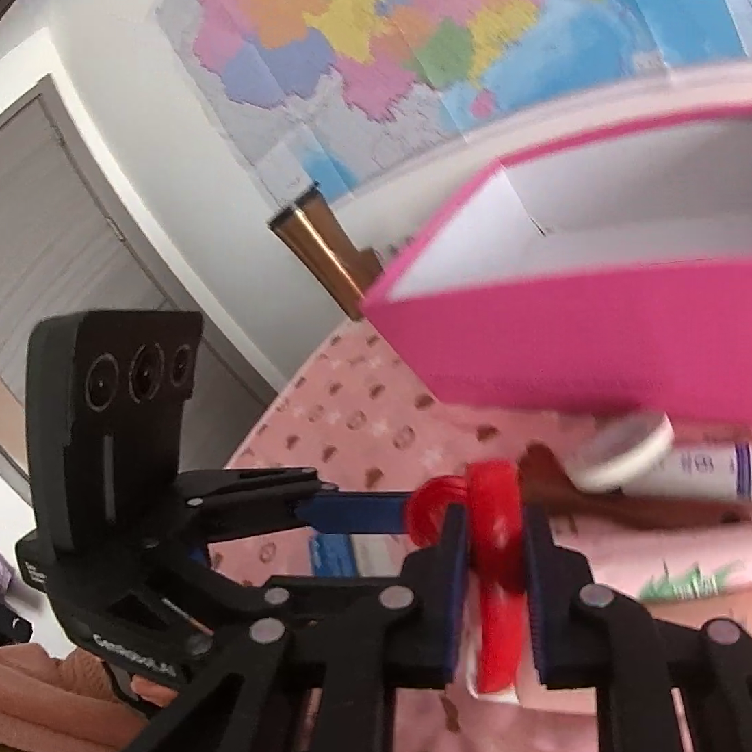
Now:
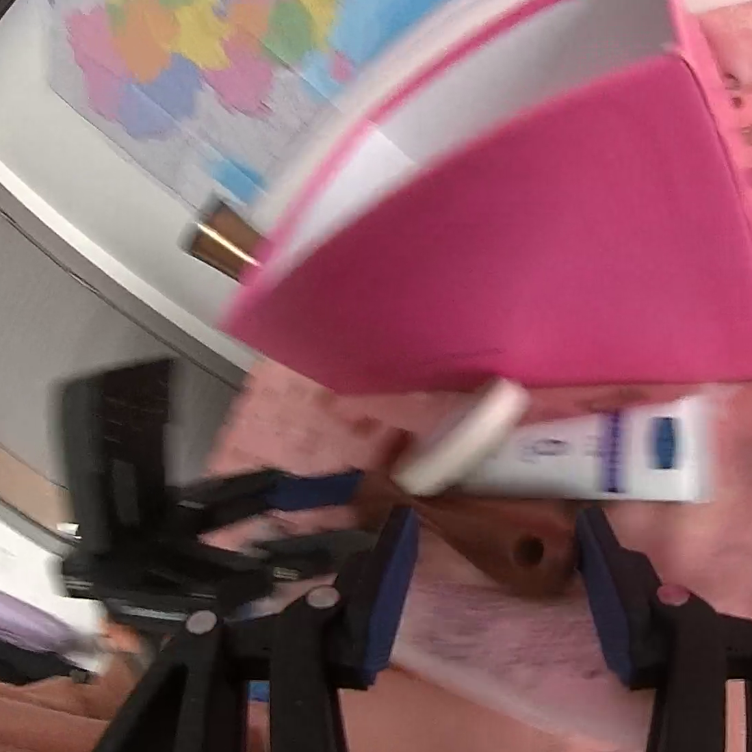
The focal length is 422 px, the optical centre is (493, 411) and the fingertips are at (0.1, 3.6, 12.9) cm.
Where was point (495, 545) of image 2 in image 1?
[670, 529]
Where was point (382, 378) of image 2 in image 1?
[511, 390]
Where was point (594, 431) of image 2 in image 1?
[731, 455]
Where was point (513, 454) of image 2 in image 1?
[674, 465]
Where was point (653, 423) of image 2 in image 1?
out of view
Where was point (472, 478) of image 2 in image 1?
[637, 483]
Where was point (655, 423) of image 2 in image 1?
out of view
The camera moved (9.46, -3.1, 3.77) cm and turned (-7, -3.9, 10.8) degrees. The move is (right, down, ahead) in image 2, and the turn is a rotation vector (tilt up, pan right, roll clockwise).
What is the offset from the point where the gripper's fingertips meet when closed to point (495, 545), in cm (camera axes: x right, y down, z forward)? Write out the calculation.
Same point in image 1: (670, 529)
Lens distortion: too large to triangulate
Depth ≈ 12.0 cm
Right of the camera = (x - centre x) · depth / focal length = (495 - 493) · 12.0 / 422 = 0.1 cm
Down from the camera = (y - centre y) · depth / focal length = (545 - 411) · 12.0 / 422 = 3.8 cm
Offset = (right, down, depth) - fingertips = (0.1, 3.8, 12.0) - (0.1, 3.6, 12.9) = (0.0, 0.2, -0.9) cm
Is that point where the fingertips would close? yes
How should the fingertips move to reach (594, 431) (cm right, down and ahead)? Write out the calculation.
Same point in image 1: (731, 455)
Lens distortion: too large to triangulate
Depth ≈ 13.4 cm
Right of the camera = (x - centre x) · depth / focal length = (594 - 493) · 13.4 / 422 = 3.2 cm
Down from the camera = (y - centre y) · depth / focal length = (431 - 411) · 13.4 / 422 = 0.6 cm
Offset = (right, down, depth) - fingertips = (3.2, 0.6, 13.4) - (0.1, 3.6, 12.9) = (3.1, -3.0, 0.5) cm
Is that point where the fingertips would close? no
